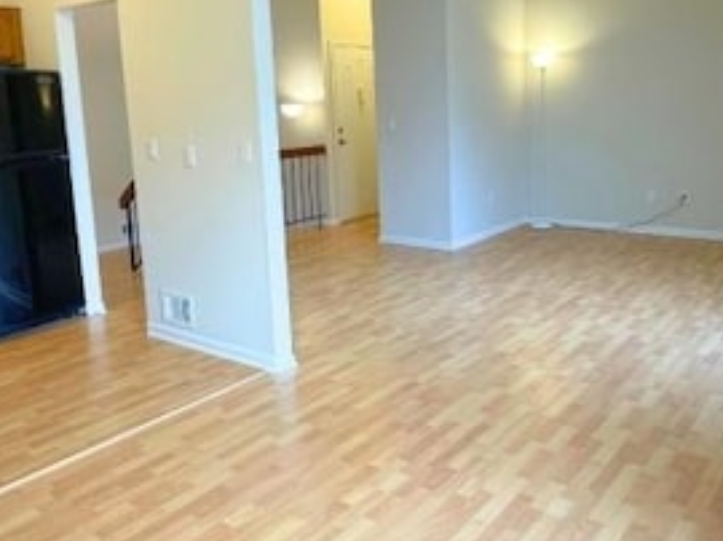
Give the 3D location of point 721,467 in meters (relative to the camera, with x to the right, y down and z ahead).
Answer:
(1.40, 0.75, 2.94)

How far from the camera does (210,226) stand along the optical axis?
406 cm

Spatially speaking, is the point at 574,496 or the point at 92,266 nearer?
the point at 574,496

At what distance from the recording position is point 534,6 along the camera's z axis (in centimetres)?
722

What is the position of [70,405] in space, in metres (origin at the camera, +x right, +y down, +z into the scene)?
(-1.38, 0.63, 3.66)

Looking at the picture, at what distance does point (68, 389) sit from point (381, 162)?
380 cm

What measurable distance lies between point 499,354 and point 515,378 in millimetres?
349

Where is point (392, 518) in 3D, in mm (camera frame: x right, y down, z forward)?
(110, 849, 2685)

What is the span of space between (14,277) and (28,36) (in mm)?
1532

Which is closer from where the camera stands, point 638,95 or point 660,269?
point 660,269

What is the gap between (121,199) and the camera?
6560 millimetres

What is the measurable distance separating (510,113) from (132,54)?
4.16 meters

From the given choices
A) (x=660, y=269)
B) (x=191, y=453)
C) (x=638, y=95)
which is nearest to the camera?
(x=191, y=453)

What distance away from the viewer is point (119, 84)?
648 cm

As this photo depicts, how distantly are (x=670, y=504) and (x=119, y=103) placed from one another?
5518 mm

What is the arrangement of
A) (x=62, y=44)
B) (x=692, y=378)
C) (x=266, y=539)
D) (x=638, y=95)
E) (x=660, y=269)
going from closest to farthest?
(x=266, y=539)
(x=692, y=378)
(x=62, y=44)
(x=660, y=269)
(x=638, y=95)

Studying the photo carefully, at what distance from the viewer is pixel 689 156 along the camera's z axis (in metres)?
6.83

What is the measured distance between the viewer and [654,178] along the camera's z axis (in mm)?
7020

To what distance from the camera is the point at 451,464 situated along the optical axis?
9.96 ft

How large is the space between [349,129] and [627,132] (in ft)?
9.39

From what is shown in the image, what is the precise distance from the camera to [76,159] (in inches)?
189

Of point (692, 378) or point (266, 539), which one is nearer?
point (266, 539)

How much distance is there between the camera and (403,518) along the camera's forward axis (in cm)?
268
